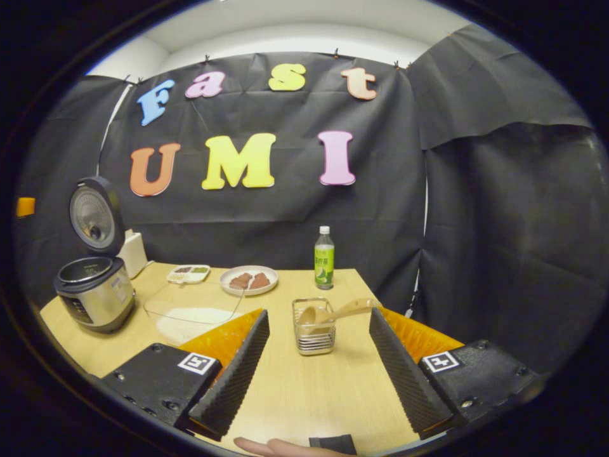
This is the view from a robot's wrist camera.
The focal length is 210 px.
is the camera less than 0.4 m away from pixel column 307, row 165
No
Now find how far pixel column 307, row 165 is from pixel column 306, row 228. I need it in m.
About 0.324 m
is the camera less than 0.34 m away from pixel column 264, row 146
No
Give the depth of pixel column 272, row 96 relative to the camera. I need it in m.
About 0.802 m
What is the distance between the camera and pixel column 410, row 301? I need it in m.
About 0.964 m
Would you say pixel column 306, row 228 lies more than 2 m from where the camera is?
No
Report the depth value at pixel column 439, row 239. I need it in m.
About 0.771 m
